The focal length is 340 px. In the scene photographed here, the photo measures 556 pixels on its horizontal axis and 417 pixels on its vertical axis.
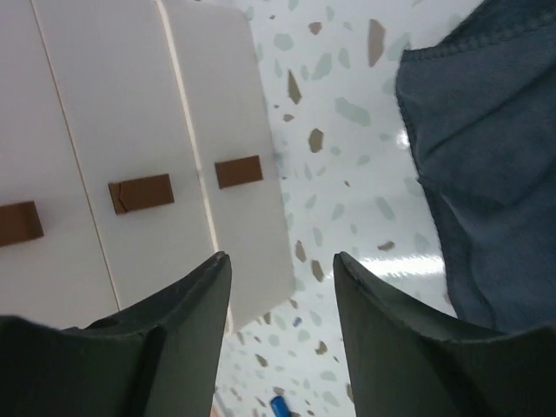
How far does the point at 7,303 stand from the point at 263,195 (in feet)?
0.599

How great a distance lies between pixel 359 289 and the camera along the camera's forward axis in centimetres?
9.7

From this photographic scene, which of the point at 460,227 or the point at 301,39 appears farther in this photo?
the point at 301,39

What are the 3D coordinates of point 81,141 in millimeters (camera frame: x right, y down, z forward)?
(-118, -42, 197)

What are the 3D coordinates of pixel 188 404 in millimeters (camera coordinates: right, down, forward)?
(-23, 45, 80)

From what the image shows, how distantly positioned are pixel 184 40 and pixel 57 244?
160 mm

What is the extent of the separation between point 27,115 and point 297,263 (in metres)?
0.225

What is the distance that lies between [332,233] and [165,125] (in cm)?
15.0

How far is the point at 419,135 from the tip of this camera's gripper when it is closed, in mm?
111

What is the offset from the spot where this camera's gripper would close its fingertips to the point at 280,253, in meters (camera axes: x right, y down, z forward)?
(-0.003, 0.018, 0.160)

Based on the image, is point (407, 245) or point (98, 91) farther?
point (407, 245)

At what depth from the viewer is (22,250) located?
0.176 m

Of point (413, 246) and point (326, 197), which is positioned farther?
point (326, 197)

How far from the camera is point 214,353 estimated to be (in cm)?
10.6

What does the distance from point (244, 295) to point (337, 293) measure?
156mm

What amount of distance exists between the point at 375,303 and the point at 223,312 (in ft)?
0.193

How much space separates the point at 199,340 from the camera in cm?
8.9

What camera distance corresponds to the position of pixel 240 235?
274 millimetres

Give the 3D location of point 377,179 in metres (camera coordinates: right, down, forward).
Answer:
(0.065, -0.024, 0.239)

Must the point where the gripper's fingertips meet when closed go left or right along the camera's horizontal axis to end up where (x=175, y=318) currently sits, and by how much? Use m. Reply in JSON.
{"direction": "left", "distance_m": 0.023}

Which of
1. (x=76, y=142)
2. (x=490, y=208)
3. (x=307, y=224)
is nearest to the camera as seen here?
(x=490, y=208)

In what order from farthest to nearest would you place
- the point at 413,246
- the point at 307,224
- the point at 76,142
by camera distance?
the point at 307,224, the point at 413,246, the point at 76,142

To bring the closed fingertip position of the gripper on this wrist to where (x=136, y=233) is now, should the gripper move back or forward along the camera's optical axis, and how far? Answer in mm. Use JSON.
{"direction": "forward", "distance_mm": 68}

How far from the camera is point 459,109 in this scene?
163 millimetres

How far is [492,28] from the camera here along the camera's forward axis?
0.161 meters

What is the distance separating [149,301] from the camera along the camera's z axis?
0.088 meters

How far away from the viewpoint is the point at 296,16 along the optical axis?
0.819 ft
